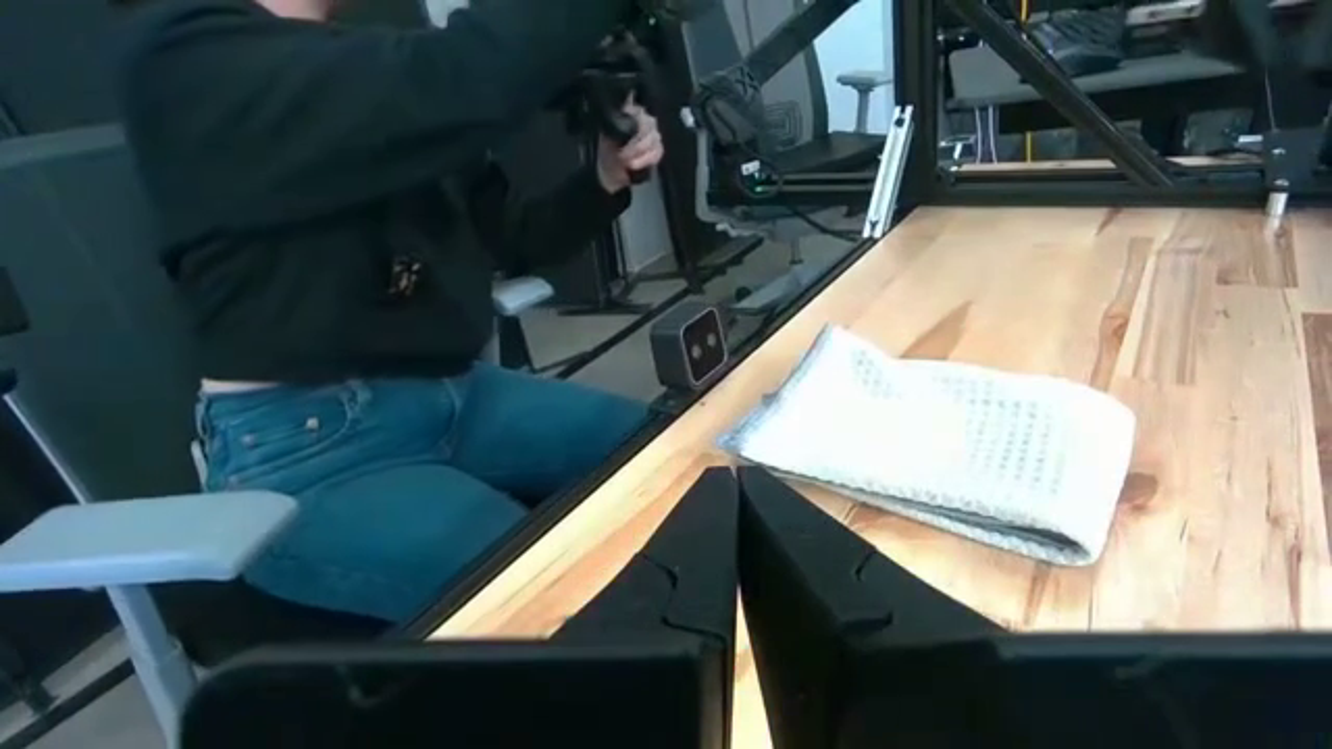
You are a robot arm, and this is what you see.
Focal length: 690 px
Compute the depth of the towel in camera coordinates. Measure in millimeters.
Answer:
339
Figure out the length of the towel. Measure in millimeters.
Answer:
168
